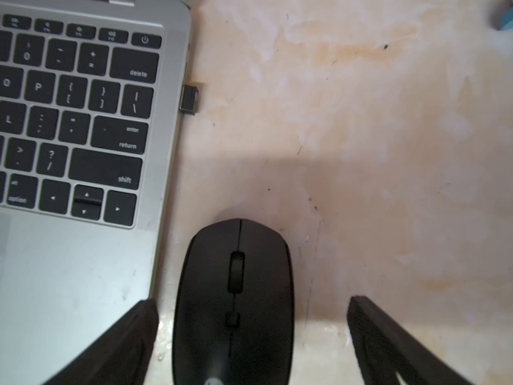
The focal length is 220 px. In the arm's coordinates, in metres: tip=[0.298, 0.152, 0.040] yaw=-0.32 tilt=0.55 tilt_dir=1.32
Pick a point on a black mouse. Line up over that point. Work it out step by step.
Black mouse: at (234, 310)
Where the gripper would land: (251, 315)
Offset right in the picture: about -0.008 m
Offset up in the picture: about 0.002 m
Picture right, in the arm's axes = (cos(yaw), sin(yaw)) = (cos(-0.32), sin(-0.32)) = (0.949, -0.315)
Picture up, in the arm's axes = (-sin(yaw), cos(yaw)) = (0.315, 0.949)
Move = offset right * picture right + offset up * picture up = -0.008 * (0.949, -0.315) + 0.002 * (0.315, 0.949) = (-0.007, 0.004) m
Goal = tip + move = (0.298, 0.152) + (-0.007, 0.004) = (0.291, 0.156) m
Distance to move = sqrt((-0.007)^2 + 0.004^2) = 0.008 m
Lined up before moving (within 0.02 m)? 0.008 < 0.02, so yes
